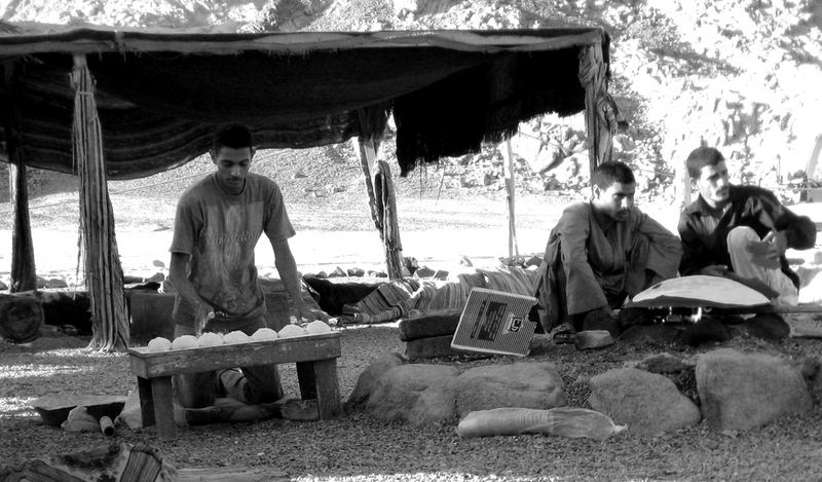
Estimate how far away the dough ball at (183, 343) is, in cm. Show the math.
Edge pixels: (171, 343), (197, 341)
Real span ≈ 11.7 cm
Span in pixels = √((197 − 171)² + (343 − 341)²) = 26 px
Focal length ≈ 1100 px
Depth = focal length × real span ÷ span in pixels = 1100 × 11.7 ÷ 26 = 495.0 cm
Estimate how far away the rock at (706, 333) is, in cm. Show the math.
Edge pixels: (682, 339), (729, 331)
Real span ≈ 23.8 cm
Span in pixels = √((729 − 682)² + (339 − 331)²) = 48 px
Depth = focal length × real span ÷ span in pixels = 1100 × 23.8 ÷ 48 = 545.4 cm
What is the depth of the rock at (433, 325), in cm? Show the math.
Edge pixels: (398, 328), (459, 319)
Real span ≈ 32.7 cm
Span in pixels = √((459 − 398)² + (328 − 319)²) = 62 px
Depth = focal length × real span ÷ span in pixels = 1100 × 32.7 ÷ 62 = 580.2 cm
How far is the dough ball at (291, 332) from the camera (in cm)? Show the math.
Edge pixels: (277, 332), (304, 329)
Real span ≈ 12.6 cm
Span in pixels = √((304 − 277)² + (332 − 329)²) = 27 px
Depth = focal length × real span ÷ span in pixels = 1100 × 12.6 ÷ 27 = 513.3 cm
